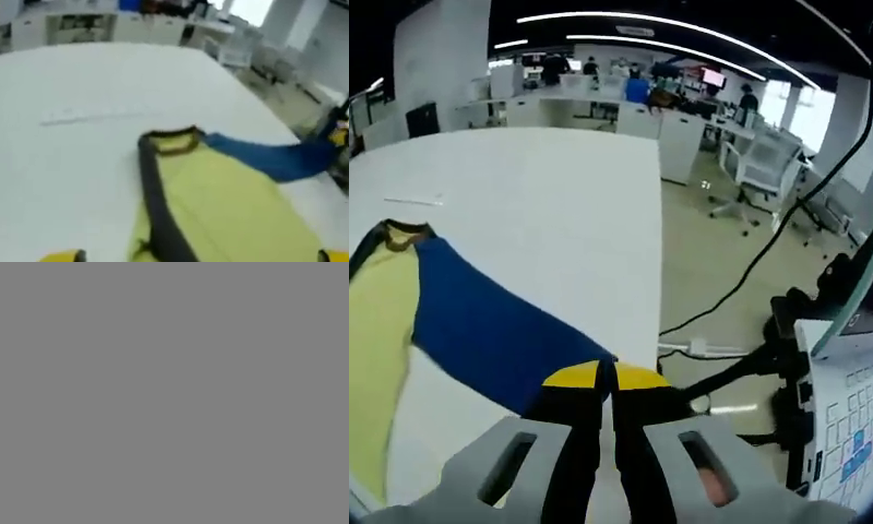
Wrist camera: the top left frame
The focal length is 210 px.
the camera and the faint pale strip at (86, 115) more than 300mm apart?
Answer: Yes.
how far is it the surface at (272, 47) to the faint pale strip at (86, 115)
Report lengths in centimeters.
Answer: 345.4cm.
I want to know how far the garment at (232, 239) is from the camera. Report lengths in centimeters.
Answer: 28.5cm.
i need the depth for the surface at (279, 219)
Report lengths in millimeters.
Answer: 332mm.
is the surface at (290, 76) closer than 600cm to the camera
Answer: Yes.
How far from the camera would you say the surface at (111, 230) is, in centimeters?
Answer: 25.9cm.
